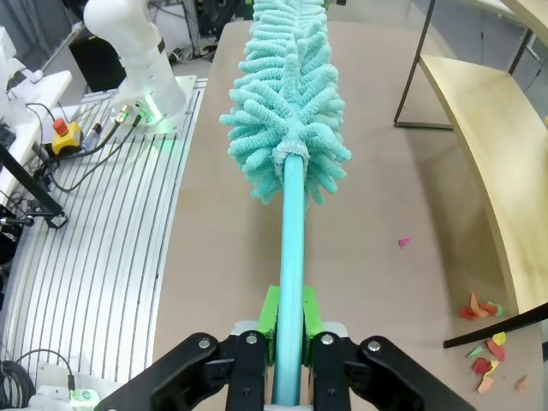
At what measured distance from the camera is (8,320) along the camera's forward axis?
0.560 meters

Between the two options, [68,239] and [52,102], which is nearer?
[68,239]

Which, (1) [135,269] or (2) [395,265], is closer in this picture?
(2) [395,265]

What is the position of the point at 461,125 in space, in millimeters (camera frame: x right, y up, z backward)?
(211, 97, -283)

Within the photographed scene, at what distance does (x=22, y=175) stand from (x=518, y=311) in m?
0.752

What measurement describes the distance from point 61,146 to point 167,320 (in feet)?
2.288

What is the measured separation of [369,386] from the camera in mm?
91

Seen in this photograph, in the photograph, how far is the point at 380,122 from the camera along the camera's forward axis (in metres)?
0.504

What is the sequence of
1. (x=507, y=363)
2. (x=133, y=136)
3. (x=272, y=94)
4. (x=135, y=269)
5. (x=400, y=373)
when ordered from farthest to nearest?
(x=133, y=136) → (x=135, y=269) → (x=507, y=363) → (x=272, y=94) → (x=400, y=373)

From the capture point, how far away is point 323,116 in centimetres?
16.5

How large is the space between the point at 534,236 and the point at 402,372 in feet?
0.785

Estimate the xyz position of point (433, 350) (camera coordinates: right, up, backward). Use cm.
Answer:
(20.3, -16.5, -31.8)

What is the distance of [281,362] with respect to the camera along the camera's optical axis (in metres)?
0.106

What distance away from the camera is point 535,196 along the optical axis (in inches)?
8.79

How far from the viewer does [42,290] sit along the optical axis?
2.028 feet

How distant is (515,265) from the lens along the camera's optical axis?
202mm

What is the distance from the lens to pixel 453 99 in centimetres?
30.2

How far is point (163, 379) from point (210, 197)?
42.1cm

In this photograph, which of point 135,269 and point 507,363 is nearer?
point 507,363

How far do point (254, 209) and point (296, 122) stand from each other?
12.20 inches

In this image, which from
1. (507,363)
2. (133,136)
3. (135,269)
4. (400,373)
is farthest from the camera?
(133,136)

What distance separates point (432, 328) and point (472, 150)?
217mm

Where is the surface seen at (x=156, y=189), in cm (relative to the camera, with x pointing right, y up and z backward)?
(-25.8, 5.9, -69.2)
